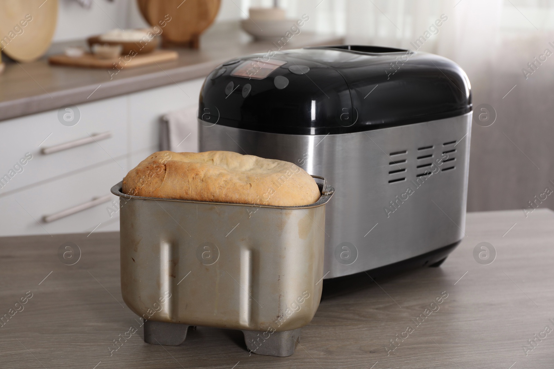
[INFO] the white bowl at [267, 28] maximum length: 142 mm
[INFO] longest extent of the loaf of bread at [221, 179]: 180 mm
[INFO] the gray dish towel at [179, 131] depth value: 1679 mm
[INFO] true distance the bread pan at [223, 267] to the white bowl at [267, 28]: 1464 mm
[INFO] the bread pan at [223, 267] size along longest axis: 192 mm
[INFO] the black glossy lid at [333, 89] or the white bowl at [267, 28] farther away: the white bowl
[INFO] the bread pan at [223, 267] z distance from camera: 809 mm
